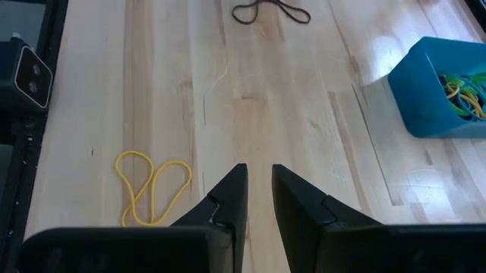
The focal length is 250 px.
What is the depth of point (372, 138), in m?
0.32
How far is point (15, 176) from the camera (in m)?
0.21
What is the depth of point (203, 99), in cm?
28.3
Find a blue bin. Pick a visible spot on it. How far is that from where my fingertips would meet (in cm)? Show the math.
Where the fingertips would meet: pixel (265, 177), depth ≈ 10.9 cm
Blue bin: pixel (446, 56), depth ≈ 35.6 cm
Forward = object depth - fingertip depth = 35.6 - 10.9 = 24.7 cm
Right of the fingertips ≈ 28.6 cm
Down from the fingertips ≈ -13.3 cm
Straight-line distance = sqrt(forward^2 + right^2 + down^2) = sqrt(24.7^2 + 28.6^2 + (-13.3)^2) = 40.1 cm
